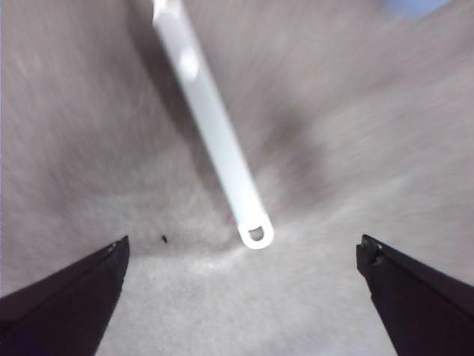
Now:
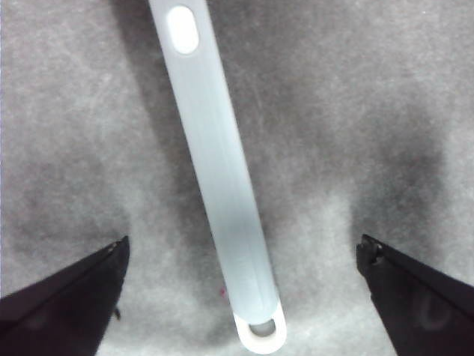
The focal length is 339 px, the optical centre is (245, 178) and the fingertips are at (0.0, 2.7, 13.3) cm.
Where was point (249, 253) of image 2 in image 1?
[243, 185]
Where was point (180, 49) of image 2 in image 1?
[189, 80]
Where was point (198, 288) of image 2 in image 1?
[214, 216]
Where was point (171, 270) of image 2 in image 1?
[196, 207]
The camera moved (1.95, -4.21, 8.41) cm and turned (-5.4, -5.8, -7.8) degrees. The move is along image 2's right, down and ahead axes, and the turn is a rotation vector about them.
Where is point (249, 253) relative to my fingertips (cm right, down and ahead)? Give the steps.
Same point in image 1: (243, 185)
Lens distortion: small
Without the rotation = (243, 185) rotated by (5.4, 5.8, 7.8) degrees = (279, 155)
Disparity in y = 155 - 253 = -98 px
Pixels from centre = 155 - 178 = -23 px
Depth = (focal length · move down - pixels from centre · move ahead) / disparity = (339 · (-4.21) - (-23) · 8.41) / (-98) = (-1427.19 - (-193.43)) / (-98) = -1233.76 / (-98) = 12.6 cm
Right of the camera = (x - centre x) · depth / focal length = (249 - 245) · 12.6 / 339 = 0.1 cm
Down from the camera = (y - centre y) · depth / focal length = (253 - 178) · 12.6 / 339 = 2.8 cm
From the fingertips = (right, down, depth) - fingertips = (0.1, 2.8, 12.6) - (0.0, 2.7, 13.3) = (0.1, 0.1, -0.7) cm
Is that point where the fingertips would close? yes
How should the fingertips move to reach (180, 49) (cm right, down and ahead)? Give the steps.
Same point in image 1: (189, 80)
Lens distortion: small
Without the rotation = (189, 80) rotated by (5.4, 5.8, 7.8) degrees = (239, 41)
Disparity in x = 239 - 180 = 59 px
Pixels from centre = 239 - 245 = -6 px
Depth = (focal length · move right - pixels from centre · move ahead) / disparity = (339 · 1.95 - (-6) · 8.41) / 59 = (661.05 - (-50.46)) / 59 = 711.51 / 59 = 12.1 cm
Right of the camera = (x - centre x) · depth / focal length = (180 - 245) · 12.1 / 339 = -2.3 cm
Down from the camera = (y - centre y) · depth / focal length = (49 - 178) · 12.1 / 339 = -4.6 cm
From the fingertips = (right, down, depth) - fingertips = (-2.3, -4.6, 12.1) - (0.0, 2.7, 13.3) = (-2.3, -7.3, -1.2) cm
Is that point where the fingertips would close? no
